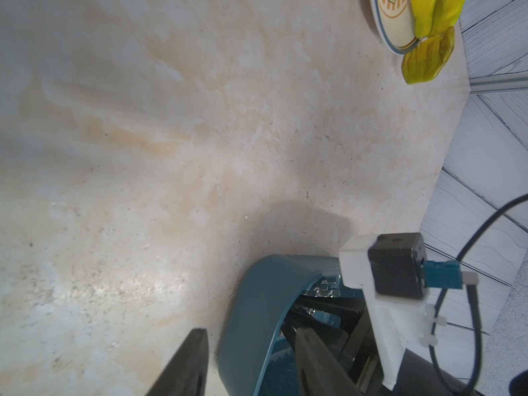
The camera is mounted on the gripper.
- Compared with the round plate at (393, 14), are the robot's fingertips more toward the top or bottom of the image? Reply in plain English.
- The robot's fingertips are closer to the bottom edge than the round plate at (393, 14).
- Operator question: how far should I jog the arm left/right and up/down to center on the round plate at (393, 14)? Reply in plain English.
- Aiming the tool tip at the round plate at (393, 14) without moving forward requires 171 mm to the right and 157 mm up.
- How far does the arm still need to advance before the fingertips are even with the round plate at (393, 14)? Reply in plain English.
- The remaining forward travel before the fingers are even with the round plate at (393, 14) is 256 mm.
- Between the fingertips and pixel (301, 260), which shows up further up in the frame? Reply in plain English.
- Pixel (301, 260) is further up in the frame.
